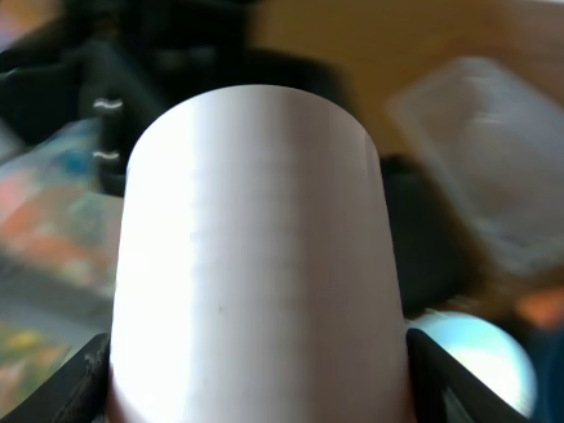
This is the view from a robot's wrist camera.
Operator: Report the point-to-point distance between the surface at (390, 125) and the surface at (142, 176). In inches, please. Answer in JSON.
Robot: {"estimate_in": 29.2}
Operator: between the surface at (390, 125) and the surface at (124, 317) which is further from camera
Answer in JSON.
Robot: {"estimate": "surface at (390, 125)"}
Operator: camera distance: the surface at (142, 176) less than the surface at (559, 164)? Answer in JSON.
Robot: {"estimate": true}
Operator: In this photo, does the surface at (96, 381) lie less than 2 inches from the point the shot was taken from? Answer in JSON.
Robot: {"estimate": false}
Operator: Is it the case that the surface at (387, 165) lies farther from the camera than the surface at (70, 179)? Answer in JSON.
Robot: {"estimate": false}
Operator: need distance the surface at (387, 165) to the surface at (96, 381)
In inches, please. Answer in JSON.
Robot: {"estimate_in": 24.9}
